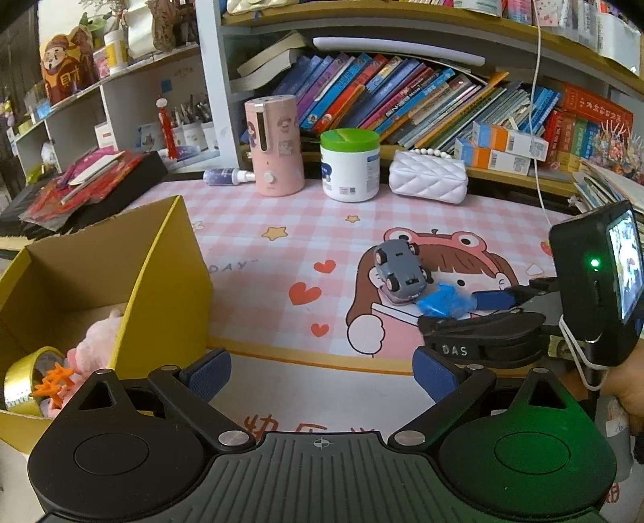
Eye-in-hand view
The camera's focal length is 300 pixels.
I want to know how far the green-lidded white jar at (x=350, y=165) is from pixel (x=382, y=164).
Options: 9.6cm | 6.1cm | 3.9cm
9.6cm
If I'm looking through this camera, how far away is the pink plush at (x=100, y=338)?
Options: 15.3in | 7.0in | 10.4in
7.0in
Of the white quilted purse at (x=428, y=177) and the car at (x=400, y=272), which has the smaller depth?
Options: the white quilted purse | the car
the car
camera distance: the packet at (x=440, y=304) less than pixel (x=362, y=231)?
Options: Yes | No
Yes
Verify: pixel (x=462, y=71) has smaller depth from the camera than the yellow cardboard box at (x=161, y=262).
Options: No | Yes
No
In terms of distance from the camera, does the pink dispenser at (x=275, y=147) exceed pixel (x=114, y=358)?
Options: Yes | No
Yes
